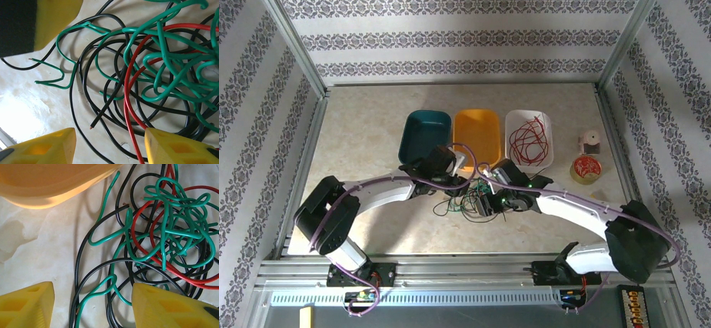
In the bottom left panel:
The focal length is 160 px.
Q1. To reach the orange bin at pixel <46, 171>, how far do I go left or right, up or down, forward or back?
(A) 4.5 cm left, 5.9 cm down and 9.2 cm forward (B) 4.5 cm right, 5.9 cm down and 9.2 cm forward (C) 4.5 cm right, 5.9 cm up and 9.2 cm forward (D) 4.5 cm left, 5.9 cm up and 9.2 cm forward
A1. (D) 4.5 cm left, 5.9 cm up and 9.2 cm forward

